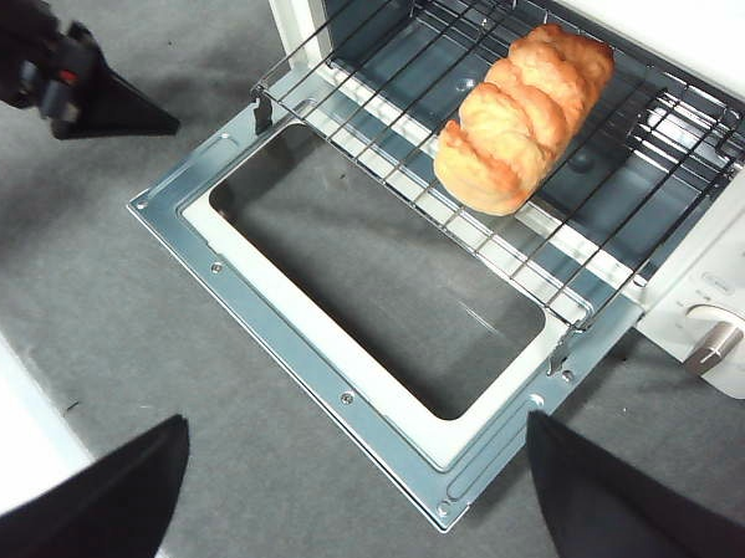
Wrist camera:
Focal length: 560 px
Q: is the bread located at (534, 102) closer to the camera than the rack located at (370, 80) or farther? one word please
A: closer
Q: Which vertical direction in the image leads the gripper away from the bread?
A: down
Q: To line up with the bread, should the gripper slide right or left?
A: right
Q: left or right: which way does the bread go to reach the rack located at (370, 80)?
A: left
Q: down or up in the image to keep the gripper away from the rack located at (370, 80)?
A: down
